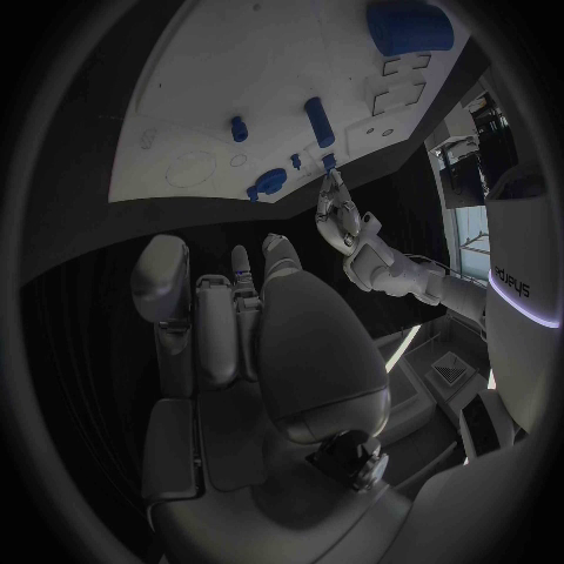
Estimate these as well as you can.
Input: Is it pixel [239, 148] or pixel [328, 131] that's farther from the camera?
Output: pixel [239, 148]
Input: Check the photo: how much farther is pixel [409, 393] than pixel [253, 127], in centimetres? Just the number.
Output: 153.1
Input: I'm trying to tell which is farther from the camera, pixel [172, 159] or pixel [212, 114].
Output: pixel [172, 159]
Input: I'm checking: pixel [263, 114] further than 20 centimeters from the camera? (Y/N)
Output: N
Input: Taking depth into account, what's the distance between pixel [172, 159] and pixel [253, 127], in centimetres? Just the number.
Output: 8.7
